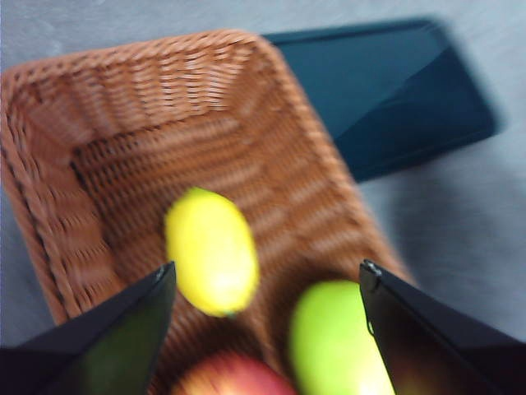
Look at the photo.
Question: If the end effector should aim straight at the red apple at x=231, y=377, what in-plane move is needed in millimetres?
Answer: Left: 19 mm, down: 80 mm.

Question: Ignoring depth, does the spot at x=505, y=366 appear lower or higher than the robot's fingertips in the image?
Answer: Lower.

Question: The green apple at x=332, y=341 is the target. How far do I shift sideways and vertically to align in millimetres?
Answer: Right: 35 mm, down: 77 mm.

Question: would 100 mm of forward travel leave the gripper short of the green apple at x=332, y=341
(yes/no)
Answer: No.

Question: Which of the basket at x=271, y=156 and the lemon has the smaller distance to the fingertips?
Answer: The lemon.

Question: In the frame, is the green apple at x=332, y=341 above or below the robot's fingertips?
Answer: Below.

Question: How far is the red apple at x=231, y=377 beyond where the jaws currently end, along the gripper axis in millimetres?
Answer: 31 mm.

